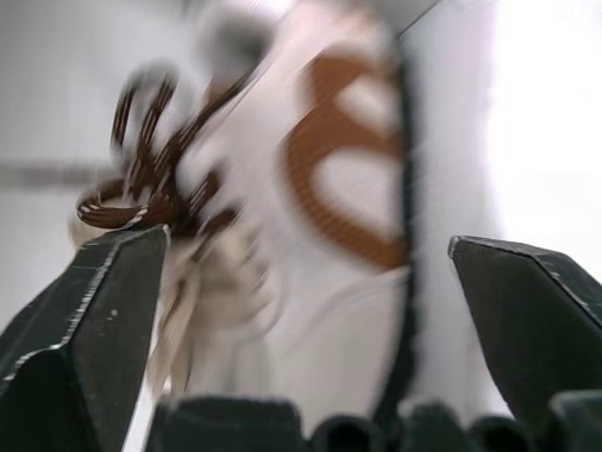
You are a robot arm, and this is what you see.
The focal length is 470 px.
Query: What's the depth to point (217, 319)?
A) 0.116 metres
B) 0.071 metres
C) 0.191 metres
Result: A
Query: Pick the nearer of point (89, 387) and point (509, 306).
A) point (89, 387)
B) point (509, 306)
Result: A
Query: distance point (254, 146) and point (578, 334)
A) 0.142 metres
B) 0.082 metres
Result: B
Query: Point (209, 111) is it farther from camera than point (578, 334)?
A) Yes
B) No
Result: A
